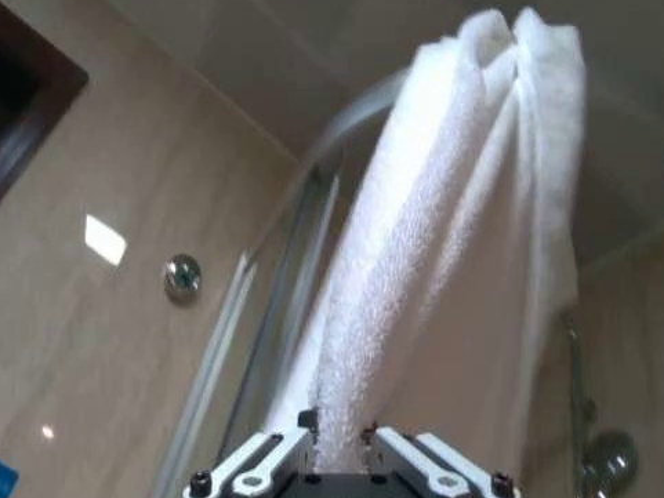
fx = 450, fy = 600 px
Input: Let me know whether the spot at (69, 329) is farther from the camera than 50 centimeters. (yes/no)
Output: Yes.
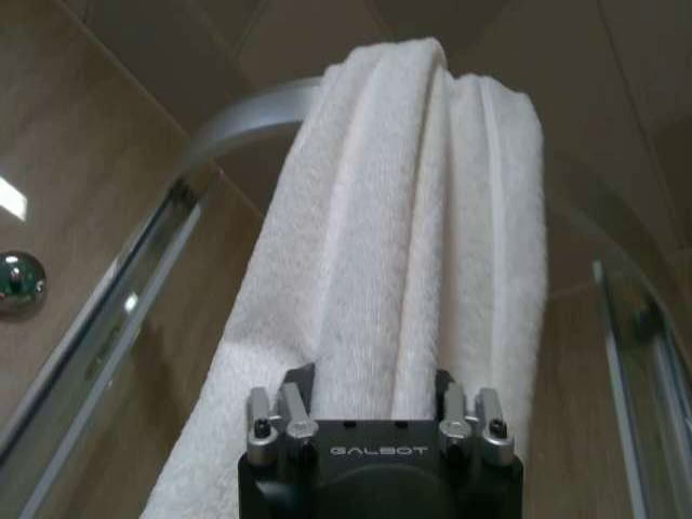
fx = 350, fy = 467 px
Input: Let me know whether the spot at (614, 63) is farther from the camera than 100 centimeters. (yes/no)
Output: No.
